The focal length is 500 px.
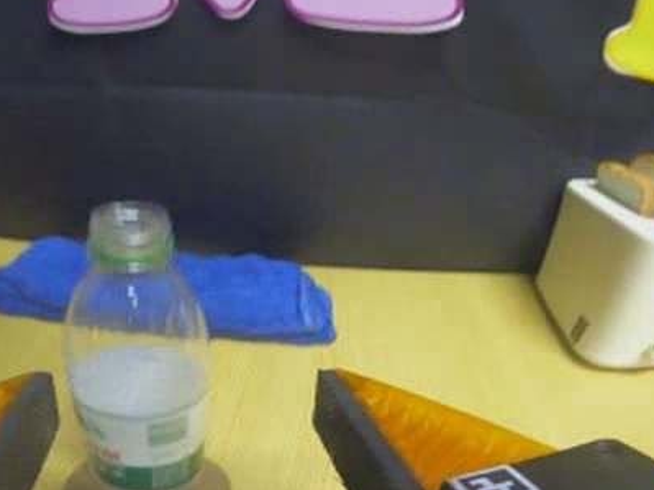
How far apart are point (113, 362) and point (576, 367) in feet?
1.580

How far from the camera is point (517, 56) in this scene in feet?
1.543

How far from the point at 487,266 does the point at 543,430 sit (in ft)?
1.028

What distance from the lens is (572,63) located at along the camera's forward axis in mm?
471

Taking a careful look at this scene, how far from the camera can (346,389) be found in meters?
0.144

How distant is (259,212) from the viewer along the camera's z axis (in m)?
0.567

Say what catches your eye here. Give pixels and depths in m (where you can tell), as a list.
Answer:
- clear water bottle [136, 362]
- wooden table [523, 379]: 0.446 m
- white toaster [638, 272]

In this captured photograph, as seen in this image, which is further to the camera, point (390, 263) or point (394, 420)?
point (390, 263)

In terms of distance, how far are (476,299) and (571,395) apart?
20.3 cm

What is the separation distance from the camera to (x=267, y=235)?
58.8 centimetres

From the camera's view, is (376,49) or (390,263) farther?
(390,263)

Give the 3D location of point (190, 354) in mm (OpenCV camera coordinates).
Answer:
(-53, 51, 192)

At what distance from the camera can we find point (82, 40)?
0.408 meters

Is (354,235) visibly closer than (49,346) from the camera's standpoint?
No

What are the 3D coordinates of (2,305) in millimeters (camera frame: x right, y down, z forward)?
(-324, 76, 425)

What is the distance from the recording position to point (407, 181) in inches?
21.98

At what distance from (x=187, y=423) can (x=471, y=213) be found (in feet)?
1.575

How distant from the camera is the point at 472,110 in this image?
50.8 cm
